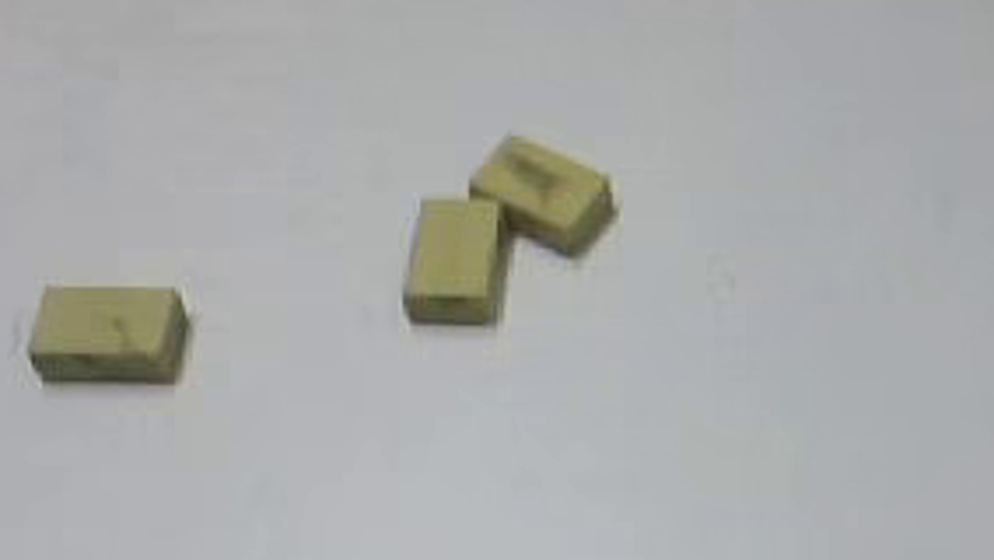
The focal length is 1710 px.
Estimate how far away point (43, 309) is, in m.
0.40
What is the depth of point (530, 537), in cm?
37.1
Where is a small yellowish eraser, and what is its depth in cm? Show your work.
Pixel: (124, 334)
Edges: (33, 336), (187, 336)
Size in the image = 187 - 33 = 154 px
Physical size ≈ 3.4 cm
Distance = focal length · physical size / size in the image = 1710 · 3.4 / 154 = 37.8 cm
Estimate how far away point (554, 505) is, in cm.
37.6
